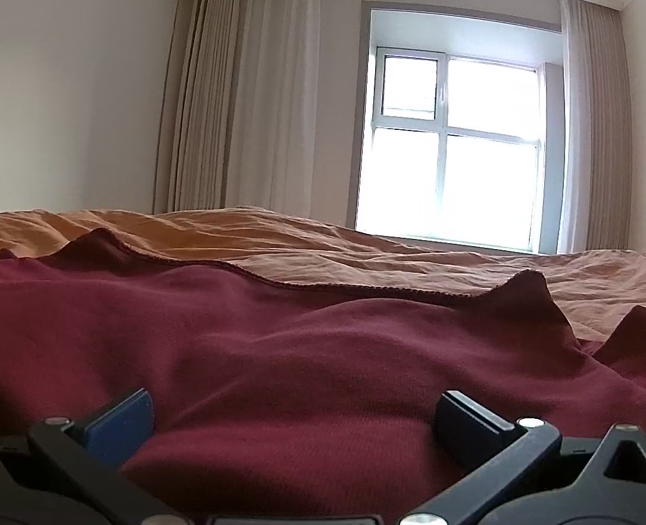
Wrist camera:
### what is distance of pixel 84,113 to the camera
It's 2.123 m away.

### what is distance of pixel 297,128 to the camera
It's 2.783 m away.

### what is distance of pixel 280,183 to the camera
It's 2.828 m away.

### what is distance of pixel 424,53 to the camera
It's 3.310 m away.

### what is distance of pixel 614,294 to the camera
It's 0.510 m away.

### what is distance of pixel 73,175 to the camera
It's 2.121 m away.

